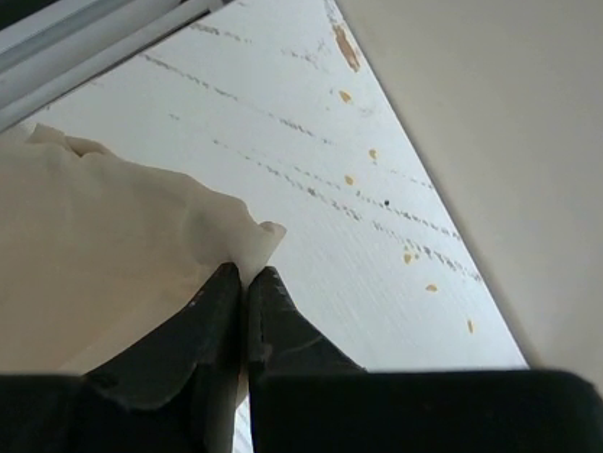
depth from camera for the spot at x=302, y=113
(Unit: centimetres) 33.9 centimetres
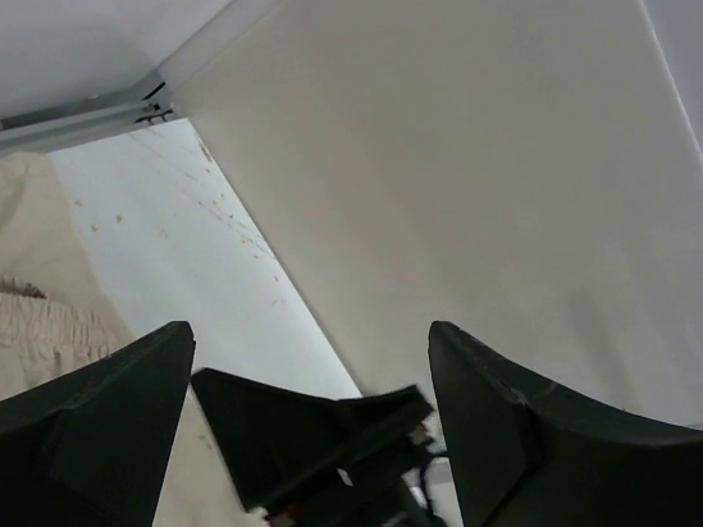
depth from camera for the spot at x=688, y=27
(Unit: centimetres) 52.1 centimetres
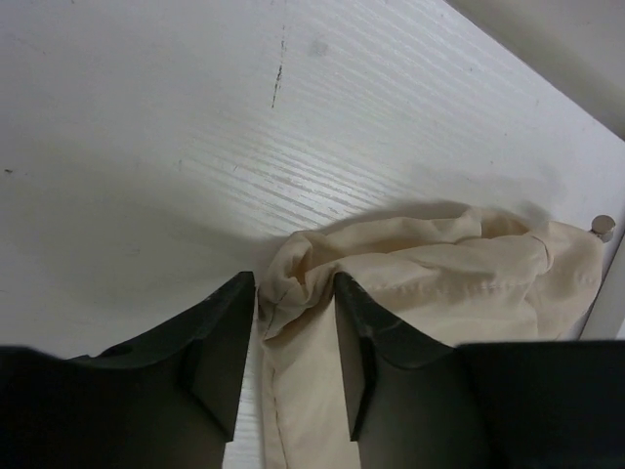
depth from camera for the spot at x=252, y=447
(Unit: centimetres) 17.7 centimetres
